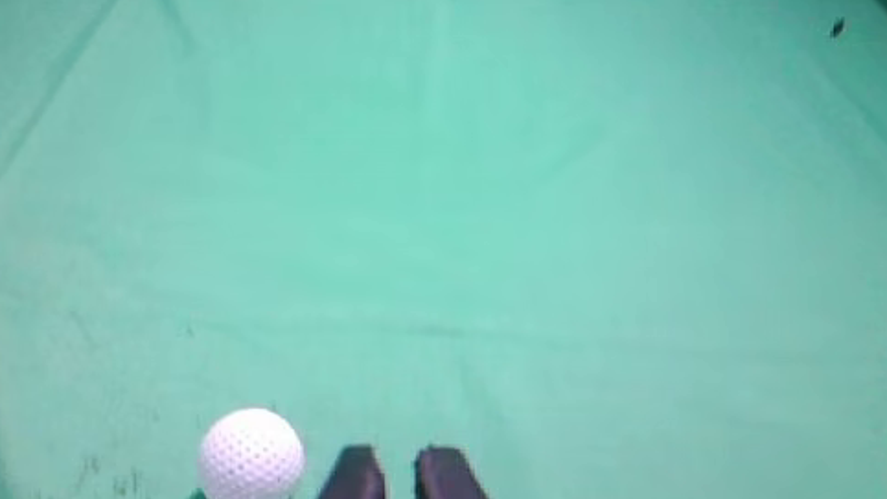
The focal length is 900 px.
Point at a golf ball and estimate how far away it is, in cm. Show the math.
Pixel: (251, 463)
Opposite edges: (200, 471), (304, 456)
Apparent size = √((304 - 200)² + (471 - 456)²) = 105 px
True size ≈ 3.8 cm
Depth = focal length · true size / apparent size = 900 · 3.8 / 105 = 32.6 cm
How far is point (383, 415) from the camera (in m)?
0.382
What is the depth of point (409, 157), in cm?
51.2
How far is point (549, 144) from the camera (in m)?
0.517
